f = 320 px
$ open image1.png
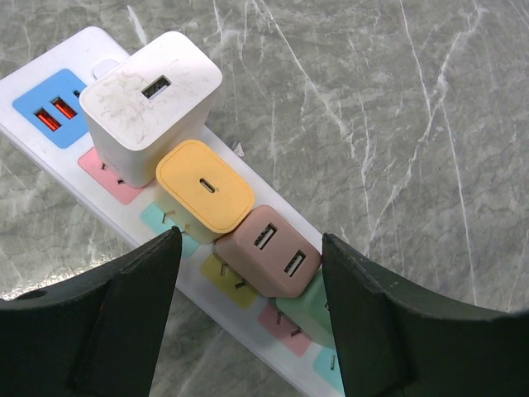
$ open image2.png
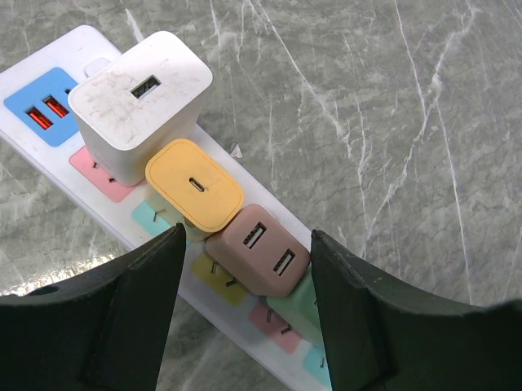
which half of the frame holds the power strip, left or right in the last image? Left.
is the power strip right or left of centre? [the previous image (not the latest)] Left.
